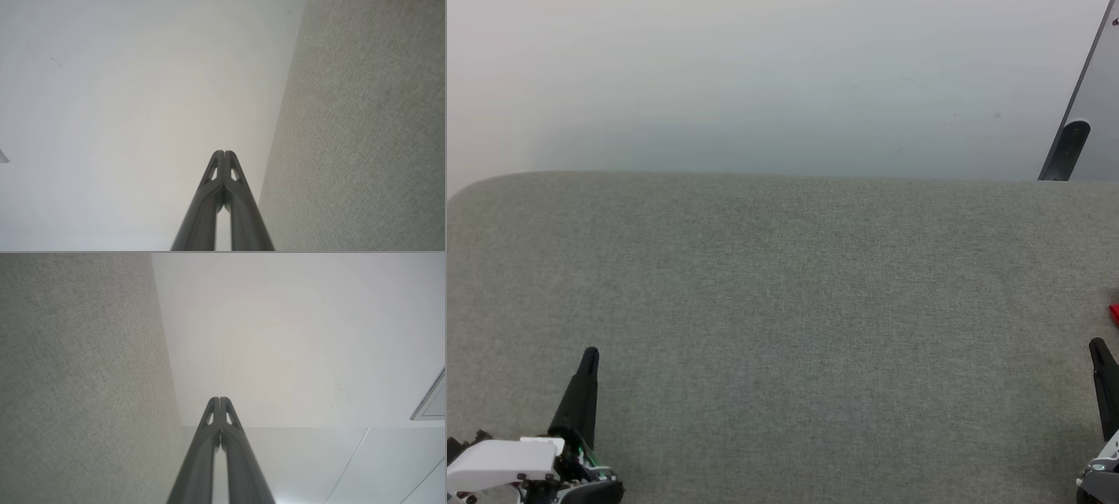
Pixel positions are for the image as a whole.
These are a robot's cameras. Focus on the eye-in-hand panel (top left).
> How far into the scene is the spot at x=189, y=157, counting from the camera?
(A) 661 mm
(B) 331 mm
A
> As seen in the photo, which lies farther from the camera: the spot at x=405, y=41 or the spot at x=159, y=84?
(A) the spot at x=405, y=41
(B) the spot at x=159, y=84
B
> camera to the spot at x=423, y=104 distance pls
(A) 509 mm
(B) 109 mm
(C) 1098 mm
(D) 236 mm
B
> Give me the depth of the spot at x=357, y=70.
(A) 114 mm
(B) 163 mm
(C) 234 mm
B
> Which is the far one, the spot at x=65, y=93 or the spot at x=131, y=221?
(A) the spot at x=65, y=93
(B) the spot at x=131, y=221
B
